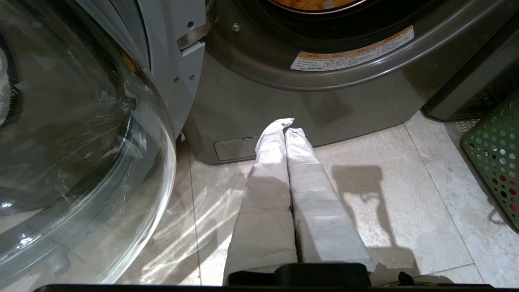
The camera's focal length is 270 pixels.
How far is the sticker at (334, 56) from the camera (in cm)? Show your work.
Real size ≈ 23.9 cm
Endpoints: (290, 67), (412, 39)
Size in the image = √((412 - 290)² + (67 - 39)²) = 125 px
Depth = focal length × real size / size in the image = 270 × 23.9 / 125 = 51.6 cm
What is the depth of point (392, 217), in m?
0.689
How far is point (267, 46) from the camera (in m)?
0.424
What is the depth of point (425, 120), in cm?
81.7
